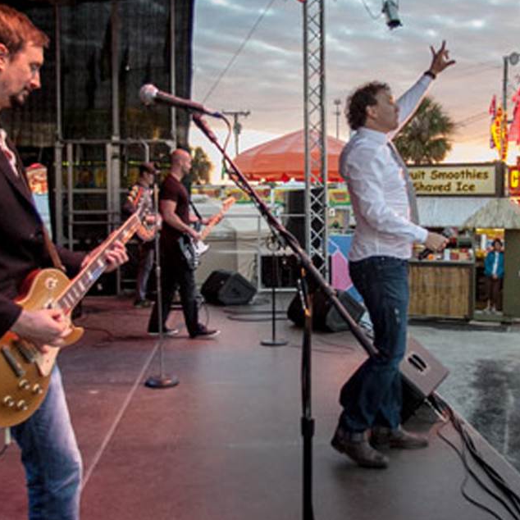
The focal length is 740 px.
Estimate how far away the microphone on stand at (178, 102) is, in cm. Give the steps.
Edges: (142, 85), (224, 118)
Real size ≈ 37.7 cm
Size in pixels = √((224 - 142)² + (118 - 85)²) = 88 px
Distance from the camera = focal length · real size / size in pixels = 740 · 37.7 / 88 = 317.0 cm
